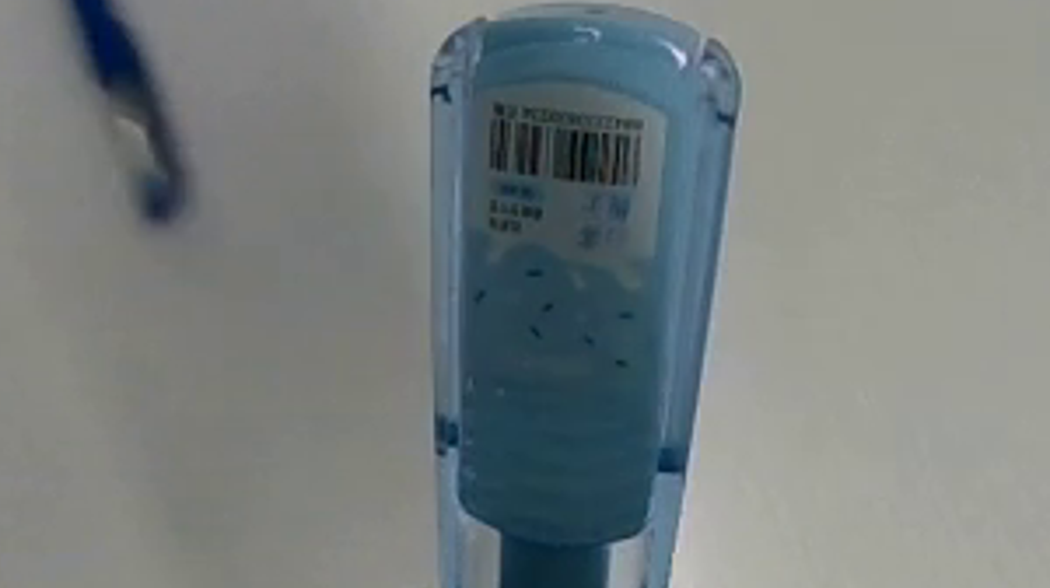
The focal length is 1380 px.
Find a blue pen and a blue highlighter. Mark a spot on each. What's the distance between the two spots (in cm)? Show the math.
Blue pen: at (152, 159), depth ≈ 33.2 cm
Blue highlighter: at (586, 117), depth ≈ 11.7 cm
Gap across the image ≈ 11.2 cm
Depth gap = 33.2 − 11.7 = 21.5 cm
Distance = √(gap across the image² + depth gap²) = √(11.2² + 21.5²) = 24.2 cm
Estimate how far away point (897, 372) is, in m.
0.351
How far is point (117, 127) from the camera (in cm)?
33.1
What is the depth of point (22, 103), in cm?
32.9
